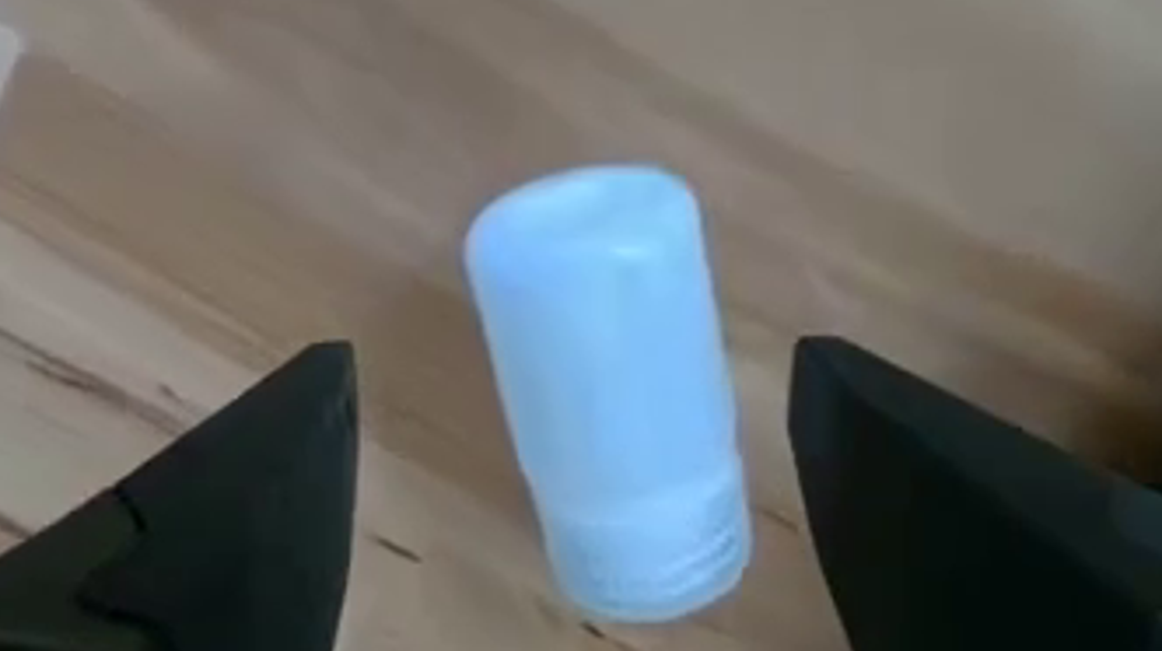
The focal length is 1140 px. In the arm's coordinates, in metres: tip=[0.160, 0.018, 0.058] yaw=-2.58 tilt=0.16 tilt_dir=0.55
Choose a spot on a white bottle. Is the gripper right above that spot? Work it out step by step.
White bottle: pixel (589, 264)
Where the gripper would land: (621, 186)
Gap right in the picture ≈ -0.004 m
Gap up in the picture ≈ -0.008 m
Picture right, in the arm's axes = (cos(yaw), sin(yaw)) = (cos(-2.58), sin(-2.58)) = (-0.846, -0.533)
Picture up, in the arm's axes = (-sin(yaw), cos(yaw)) = (0.533, -0.846)
Move = gap right * picture right + gap up * picture up = -0.004 * (-0.846, -0.533) + (-0.008) * (0.533, -0.846) = (-0.001, 0.009) m
Goal = tip + move = (0.160, 0.018) + (-0.001, 0.009) = (0.159, 0.027) m
Distance to move = sqrt((-0.001)^2 + 0.009^2) = 0.009 m
Lined up (within 0.02 m)? 0.009 < 0.02, so yes
